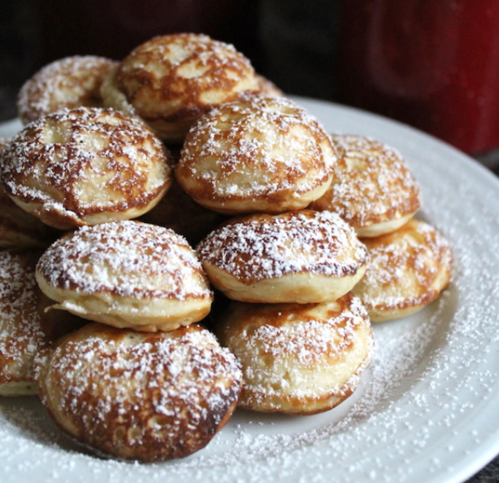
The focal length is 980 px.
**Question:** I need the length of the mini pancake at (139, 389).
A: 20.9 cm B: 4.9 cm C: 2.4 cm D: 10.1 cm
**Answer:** B: 4.9 cm

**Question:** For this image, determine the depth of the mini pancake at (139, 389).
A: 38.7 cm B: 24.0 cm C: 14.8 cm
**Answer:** B: 24.0 cm

